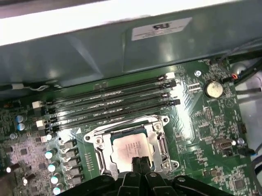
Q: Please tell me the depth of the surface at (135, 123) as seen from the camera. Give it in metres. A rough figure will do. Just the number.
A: 0.19
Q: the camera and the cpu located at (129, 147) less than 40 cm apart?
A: Yes.
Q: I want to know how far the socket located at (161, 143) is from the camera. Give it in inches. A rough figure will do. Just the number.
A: 7
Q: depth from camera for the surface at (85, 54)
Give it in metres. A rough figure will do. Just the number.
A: 0.10
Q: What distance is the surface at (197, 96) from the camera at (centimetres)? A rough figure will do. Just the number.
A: 20
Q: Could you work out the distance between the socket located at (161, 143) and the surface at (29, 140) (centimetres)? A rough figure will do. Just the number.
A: 15
